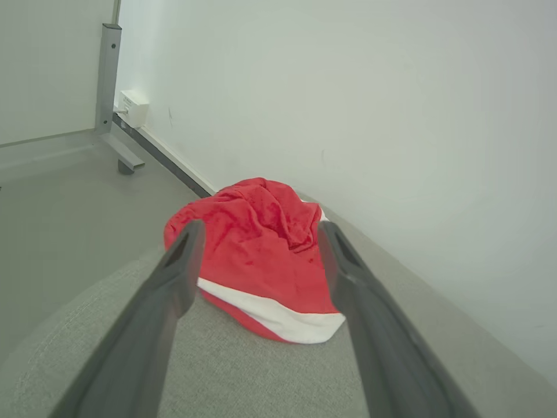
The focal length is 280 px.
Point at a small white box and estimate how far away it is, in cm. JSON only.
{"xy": [133, 103], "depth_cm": 86.7}
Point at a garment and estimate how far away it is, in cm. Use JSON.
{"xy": [262, 274], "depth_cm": 29.3}
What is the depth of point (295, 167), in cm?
70.9
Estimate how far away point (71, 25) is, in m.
0.60
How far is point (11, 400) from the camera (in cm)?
19.1
